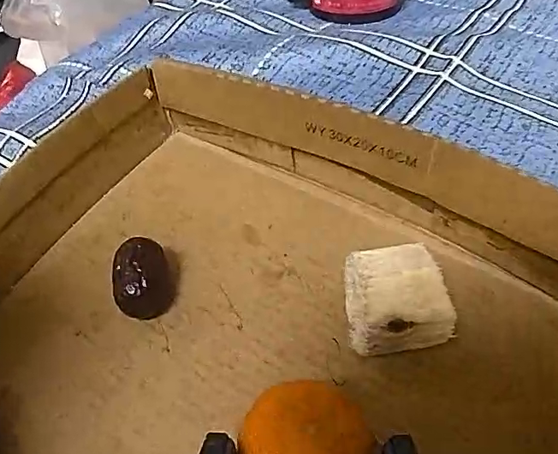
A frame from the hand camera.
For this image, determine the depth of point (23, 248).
19.3 cm.
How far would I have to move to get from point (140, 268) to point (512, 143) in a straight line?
15.6 cm.
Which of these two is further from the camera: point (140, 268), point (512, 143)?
Point (512, 143).
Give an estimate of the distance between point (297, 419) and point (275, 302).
6.0 cm.
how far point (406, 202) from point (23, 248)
14.7 cm.
